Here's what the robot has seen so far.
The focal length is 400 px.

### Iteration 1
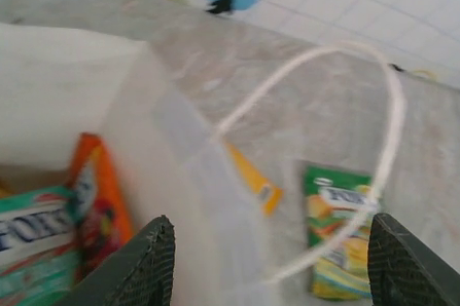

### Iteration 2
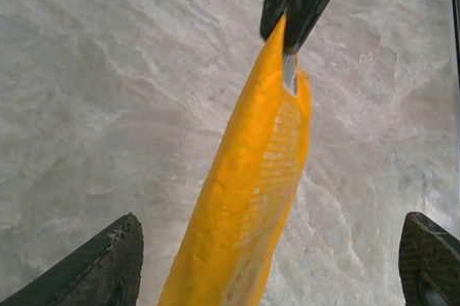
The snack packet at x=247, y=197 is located 0.011 m from the end effector's fingertips.
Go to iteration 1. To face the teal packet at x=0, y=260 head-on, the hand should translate 0.161 m to the left and 0.124 m down.
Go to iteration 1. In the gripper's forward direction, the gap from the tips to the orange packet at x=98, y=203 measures 0.153 m.
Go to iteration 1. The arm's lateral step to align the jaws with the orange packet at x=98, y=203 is 0.124 m to the left.
